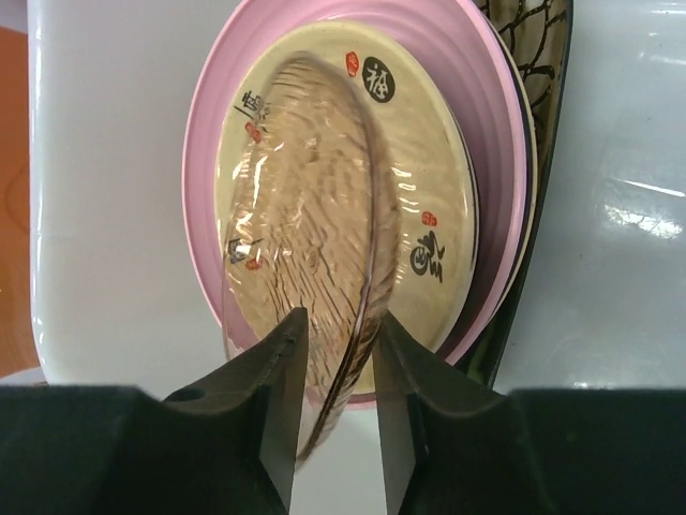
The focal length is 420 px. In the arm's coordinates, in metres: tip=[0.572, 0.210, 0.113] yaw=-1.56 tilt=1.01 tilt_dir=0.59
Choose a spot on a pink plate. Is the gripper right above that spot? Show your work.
Pink plate: at (448, 37)
Where the gripper would land: (349, 314)
Gap right in the image ≈ 0.027 m
Gap up in the image ≈ 0.096 m
Image right, in the arm's axes = (cos(yaw), sin(yaw)) = (cos(-1.56), sin(-1.56)) = (0.011, -1.000)
Image up, in the arm's axes = (-sin(yaw), cos(yaw)) = (1.000, 0.011)
Move = gap right · image right + gap up · image up = 0.027 · (0.011, -1.000) + 0.096 · (1.000, 0.011) = (0.096, -0.026) m
Target = tip + move = (0.572, 0.210) + (0.096, -0.026) = (0.668, 0.184) m
Distance to move = √(0.096² + (-0.026)²) = 0.099 m
Lined up (within 0.02 m)? 0.099 ≥ 0.02, so no
